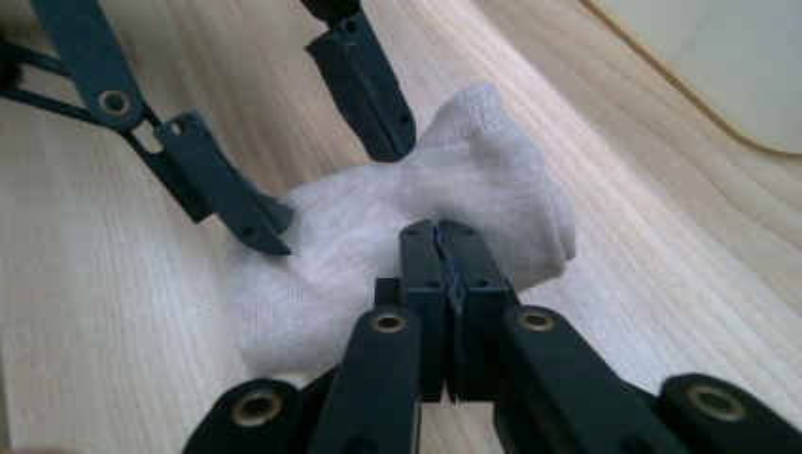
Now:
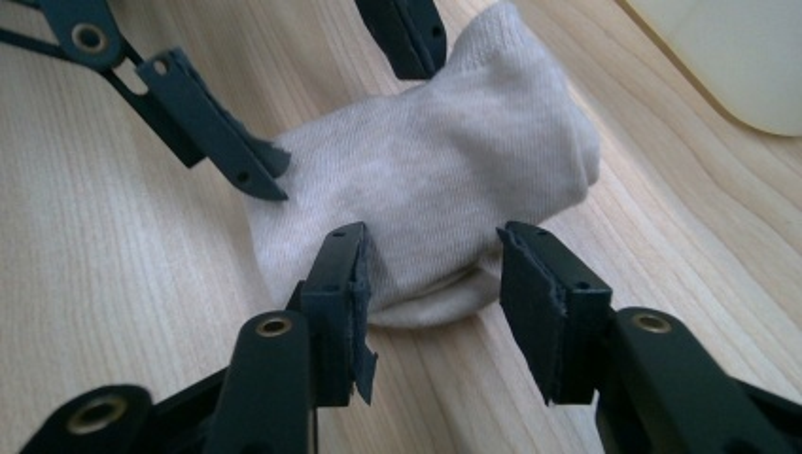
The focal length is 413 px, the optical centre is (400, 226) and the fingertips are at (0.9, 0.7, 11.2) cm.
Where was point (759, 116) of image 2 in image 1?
[771, 138]
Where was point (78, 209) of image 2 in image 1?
[113, 261]
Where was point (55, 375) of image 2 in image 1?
[92, 425]
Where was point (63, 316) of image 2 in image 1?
[99, 366]
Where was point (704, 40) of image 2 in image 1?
[707, 68]
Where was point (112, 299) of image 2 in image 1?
[145, 348]
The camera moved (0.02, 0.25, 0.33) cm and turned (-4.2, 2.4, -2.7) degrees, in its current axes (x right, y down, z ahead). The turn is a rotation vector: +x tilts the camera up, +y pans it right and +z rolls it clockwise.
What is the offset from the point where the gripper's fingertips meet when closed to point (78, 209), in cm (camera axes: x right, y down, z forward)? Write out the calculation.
Match in image 1: (113, 261)
Lens distortion: small
Without the rotation = (113, 261) rotated by (4.2, -2.4, 2.7) degrees = (87, 217)
Disparity in x = 87 - 78 = 9 px, too small to triangulate
Depth ~ 12.6 cm
Right of the camera = (x - centre x) * depth / focal length = (78 - 400) * 12.6 / 413 = -9.8 cm
Down from the camera = (y - centre y) * depth / focal length = (209 - 226) * 12.6 / 413 = -0.5 cm
Offset = (right, down, depth) - fingertips = (-9.8, -0.5, 12.6) - (0.9, 0.7, 11.2) = (-10.7, -1.2, 1.4) cm
Would closing now pinch that exact spot? no
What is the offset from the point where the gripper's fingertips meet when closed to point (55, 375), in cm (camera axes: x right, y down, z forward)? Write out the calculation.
Match in image 1: (92, 425)
Lens distortion: small
Without the rotation = (92, 425) rotated by (4.2, -2.4, 2.7) degrees = (66, 380)
Disparity in x = 66 - 55 = 11 px
Pixels from centre = 66 - 400 = -334 px
Depth = (focal length * move right - pixels from centre * move ahead) / disparity = (413 * 0.02 - (-334) * 0.33) / 11 = (8.26 - (-110.22)) / 11 = 118.48 / 11 = 10.8 cm
Right of the camera = (x - centre x) * depth / focal length = (55 - 400) * 10.8 / 413 = -9.0 cm
Down from the camera = (y - centre y) * depth / focal length = (375 - 226) * 10.8 / 413 = 3.9 cm
Offset = (right, down, depth) - fingertips = (-9.0, 3.9, 10.8) - (0.9, 0.7, 11.2) = (-9.9, 3.2, -0.4) cm
Would closing now pinch that exact spot? no
